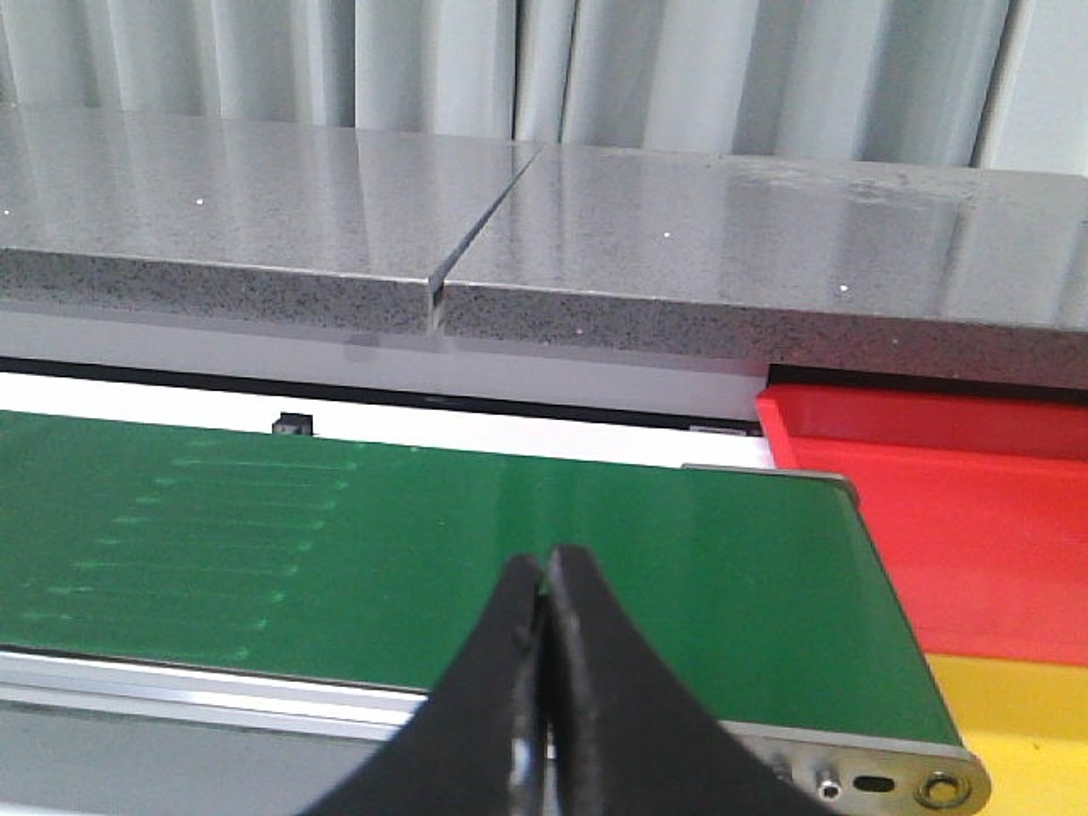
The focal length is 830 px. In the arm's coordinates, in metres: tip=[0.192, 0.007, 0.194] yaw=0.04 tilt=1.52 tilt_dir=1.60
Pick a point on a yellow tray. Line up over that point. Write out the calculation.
Yellow tray: at (1022, 713)
Going straight down, the gripper lands: below the picture
Gap right in the picture ≈ 0.195 m
Gap up in the picture ≈ 0.166 m
Picture right, in the arm's axes = (cos(yaw), sin(yaw)) = (cos(0.04), sin(0.04)) = (0.999, 0.040)
Picture up, in the arm's axes = (-sin(yaw), cos(yaw)) = (-0.040, 0.999)
Move = gap right × picture right + gap up × picture up = 0.195 × (0.999, 0.040) + 0.166 × (-0.040, 0.999) = (0.188, 0.174) m
New position = tip + move = (0.192, 0.007) + (0.188, 0.174) = (0.380, 0.181) m
Distance to move = √(0.188² + 0.174²) = 0.256 m
Lined up before moving (within 0.02 m)? 0.256 ≥ 0.02, so no
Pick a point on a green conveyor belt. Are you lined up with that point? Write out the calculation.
Green conveyor belt: at (303, 556)
Going straight down, the gripper lands: below the picture
Gap right in the picture ≈ -0.089 m
Gap up in the picture ≈ 0.169 m
Picture right, in the arm's axes = (cos(yaw), sin(yaw)) = (cos(0.04), sin(0.04)) = (0.999, 0.040)
Picture up, in the arm's axes = (-sin(yaw), cos(yaw)) = (-0.040, 0.999)
Move = gap right × picture right + gap up × picture up = -0.089 × (0.999, 0.040) + 0.169 × (-0.040, 0.999) = (-0.096, 0.165) m
New position = tip + move = (0.192, 0.007) + (-0.096, 0.165) = (0.096, 0.172) m
Distance to move = √((-0.096)² + 0.165²) = 0.191 m
Lined up (within 0.02 m)? 0.191 ≥ 0.02, so no
